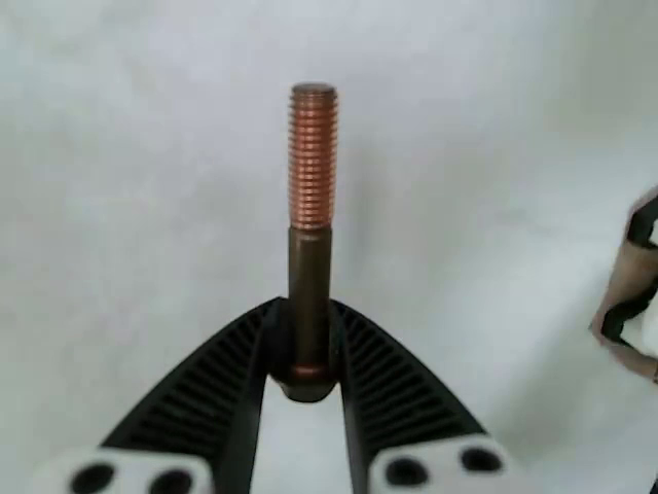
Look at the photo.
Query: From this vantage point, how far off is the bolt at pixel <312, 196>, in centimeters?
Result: 10.9 cm
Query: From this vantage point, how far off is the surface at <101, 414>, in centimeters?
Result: 17.2 cm
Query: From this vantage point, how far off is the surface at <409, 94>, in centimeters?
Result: 14.5 cm
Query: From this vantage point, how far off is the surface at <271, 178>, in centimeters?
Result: 14.9 cm
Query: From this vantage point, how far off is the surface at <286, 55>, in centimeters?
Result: 13.1 cm
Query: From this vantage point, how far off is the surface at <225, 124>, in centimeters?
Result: 13.8 cm
